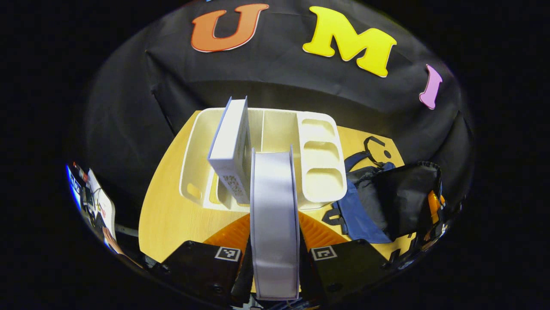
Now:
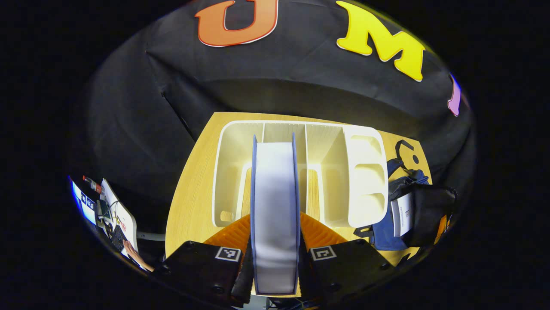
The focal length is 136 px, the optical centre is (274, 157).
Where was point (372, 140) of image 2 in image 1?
[326, 124]
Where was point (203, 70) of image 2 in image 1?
[190, 72]
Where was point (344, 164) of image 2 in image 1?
[296, 143]
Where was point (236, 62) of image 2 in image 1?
[217, 66]
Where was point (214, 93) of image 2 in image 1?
[197, 93]
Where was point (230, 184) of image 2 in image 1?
[200, 163]
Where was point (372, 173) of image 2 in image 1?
[327, 153]
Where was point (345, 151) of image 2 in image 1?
[298, 132]
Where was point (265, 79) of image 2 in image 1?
[240, 81]
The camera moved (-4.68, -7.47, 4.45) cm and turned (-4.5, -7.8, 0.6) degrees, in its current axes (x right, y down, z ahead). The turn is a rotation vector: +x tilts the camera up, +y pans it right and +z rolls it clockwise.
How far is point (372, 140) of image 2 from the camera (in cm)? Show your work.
Same point in image 1: (326, 124)
Lens distortion: too large to triangulate
Depth by eye: about 23.9 cm
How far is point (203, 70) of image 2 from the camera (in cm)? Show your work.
Same point in image 1: (190, 72)
Lens distortion: too large to triangulate
Depth by eye: about 33.8 cm
